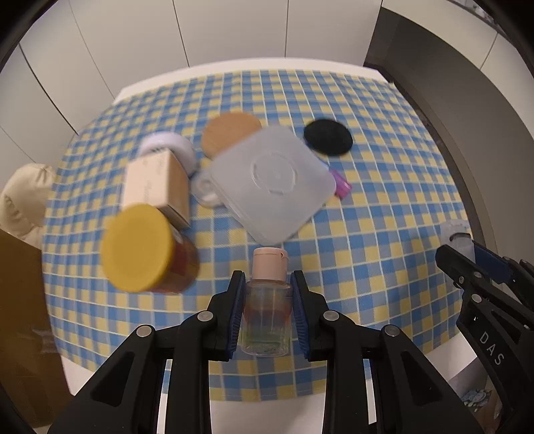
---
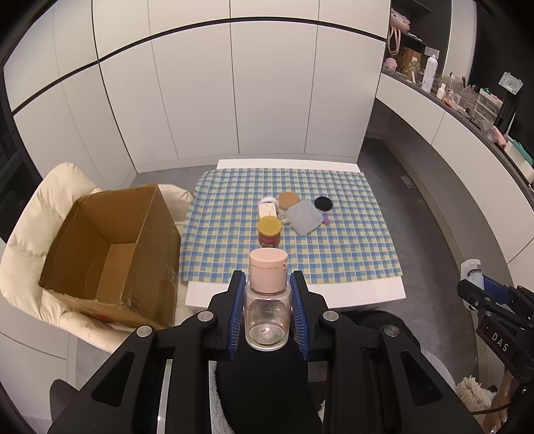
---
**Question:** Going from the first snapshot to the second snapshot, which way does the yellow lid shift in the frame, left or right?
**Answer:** right

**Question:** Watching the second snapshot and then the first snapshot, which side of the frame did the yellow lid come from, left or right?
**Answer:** right

